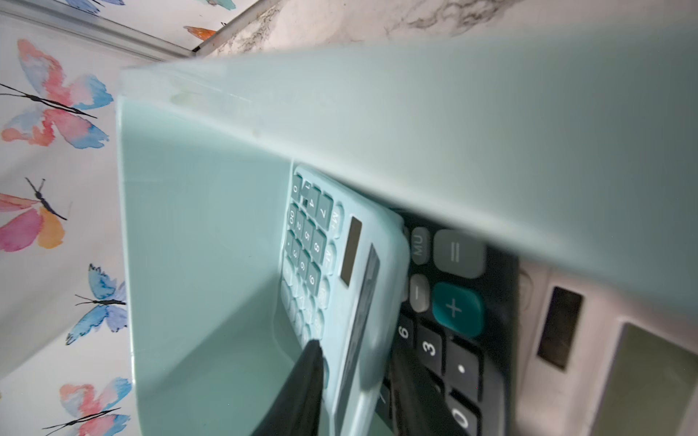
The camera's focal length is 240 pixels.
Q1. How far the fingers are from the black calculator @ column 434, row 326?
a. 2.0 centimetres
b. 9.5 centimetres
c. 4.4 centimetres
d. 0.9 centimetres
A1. c. 4.4 centimetres

